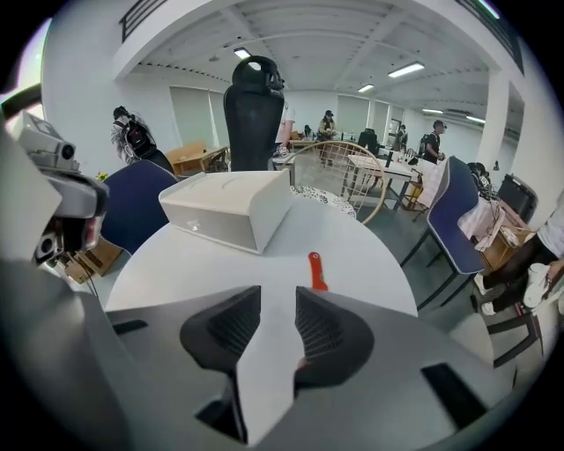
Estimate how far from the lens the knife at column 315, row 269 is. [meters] 0.165 m
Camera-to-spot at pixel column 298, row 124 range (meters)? 4.844 m
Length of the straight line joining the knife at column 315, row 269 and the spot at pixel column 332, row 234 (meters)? 0.075 m
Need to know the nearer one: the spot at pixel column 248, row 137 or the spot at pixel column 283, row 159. the spot at pixel column 248, row 137
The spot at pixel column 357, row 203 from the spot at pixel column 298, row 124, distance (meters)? 5.169 m
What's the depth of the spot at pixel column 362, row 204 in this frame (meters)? 1.493 m
